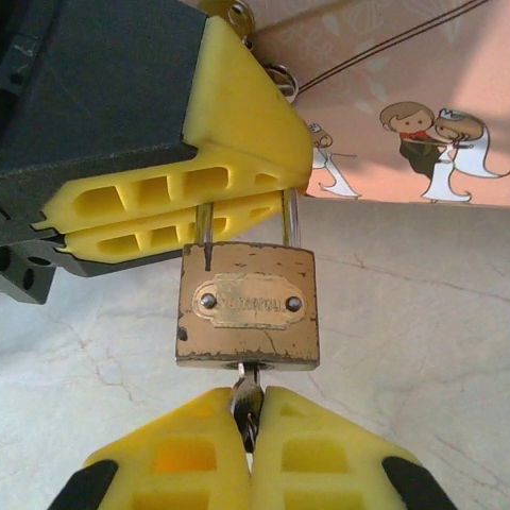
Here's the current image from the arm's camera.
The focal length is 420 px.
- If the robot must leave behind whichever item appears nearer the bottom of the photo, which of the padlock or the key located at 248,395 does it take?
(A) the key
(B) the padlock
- (B) the padlock
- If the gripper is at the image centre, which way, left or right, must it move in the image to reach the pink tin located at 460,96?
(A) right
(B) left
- (A) right
